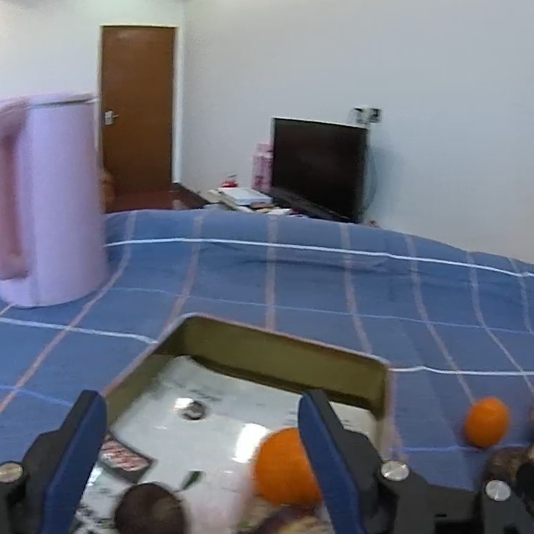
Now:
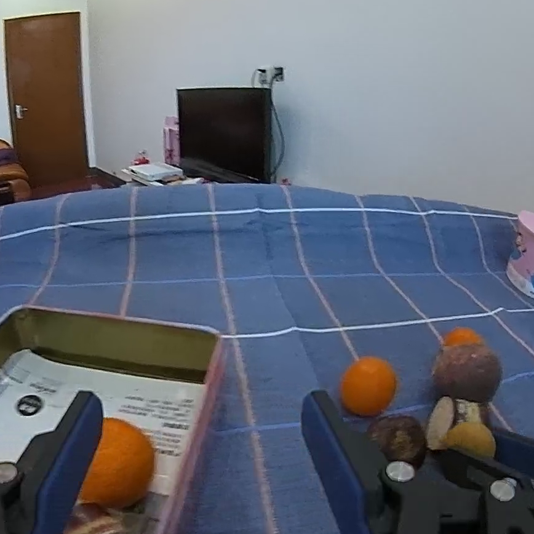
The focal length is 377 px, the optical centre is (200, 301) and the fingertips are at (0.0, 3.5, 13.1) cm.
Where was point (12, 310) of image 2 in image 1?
[186, 315]
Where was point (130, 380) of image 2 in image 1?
[292, 397]
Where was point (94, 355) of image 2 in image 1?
[255, 371]
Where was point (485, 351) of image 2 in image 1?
out of view
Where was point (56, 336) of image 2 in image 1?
[224, 348]
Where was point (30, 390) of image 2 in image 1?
[192, 395]
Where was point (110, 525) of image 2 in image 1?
[315, 522]
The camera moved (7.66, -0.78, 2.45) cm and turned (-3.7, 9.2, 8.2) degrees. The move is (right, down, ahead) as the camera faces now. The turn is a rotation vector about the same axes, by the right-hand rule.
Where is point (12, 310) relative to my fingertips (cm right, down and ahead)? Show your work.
Match in image 1: (186, 315)
Lens distortion: too large to triangulate
Depth ≈ 23.6 cm
Right of the camera ≈ -12.9 cm
Down from the camera ≈ 0.6 cm
Offset = (right, down, depth) − fingertips = (-12.9, 0.6, 23.6) − (0.0, 3.5, 13.1) = (-12.9, -2.9, 10.5) cm
Between the fingers? no
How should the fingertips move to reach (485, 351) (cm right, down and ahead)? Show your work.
Match in image 1: out of view, so can't triangulate
Depth ≈ 18.8 cm
Right of the camera ≈ 18.1 cm
Down from the camera ≈ 3.2 cm
Offset = (right, down, depth) − fingertips = (18.1, 3.2, 18.8) − (0.0, 3.5, 13.1) = (18.1, -0.3, 5.7) cm
Between the fingers? no
